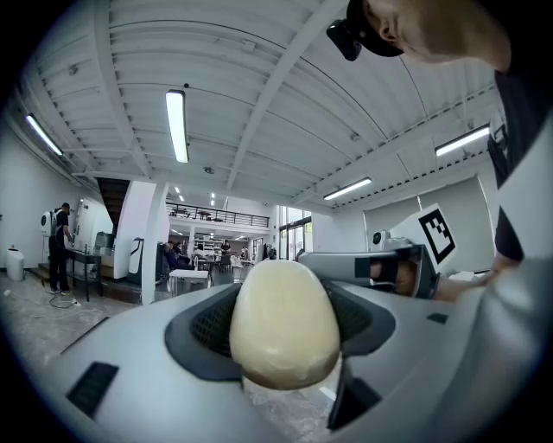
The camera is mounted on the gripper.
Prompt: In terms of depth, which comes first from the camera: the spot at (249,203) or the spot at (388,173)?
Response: spot at (388,173)

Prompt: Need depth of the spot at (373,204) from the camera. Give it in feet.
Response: 11.3

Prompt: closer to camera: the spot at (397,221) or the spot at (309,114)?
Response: spot at (309,114)

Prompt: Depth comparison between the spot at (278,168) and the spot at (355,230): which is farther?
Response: spot at (355,230)

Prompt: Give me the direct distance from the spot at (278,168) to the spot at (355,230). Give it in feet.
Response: 10.5

